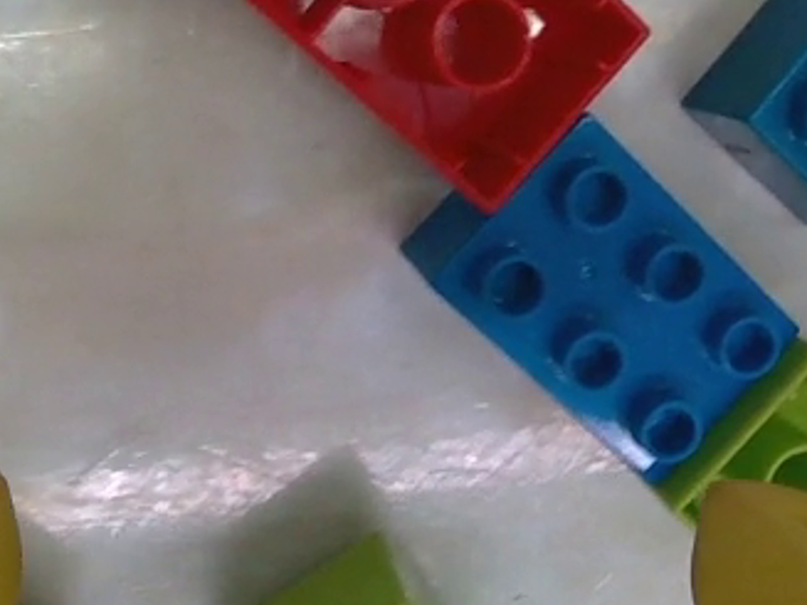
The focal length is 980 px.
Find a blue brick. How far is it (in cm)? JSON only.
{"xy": [593, 280], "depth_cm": 13.3}
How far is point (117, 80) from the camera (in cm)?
13.7
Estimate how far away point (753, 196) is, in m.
0.16
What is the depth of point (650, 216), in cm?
13.3
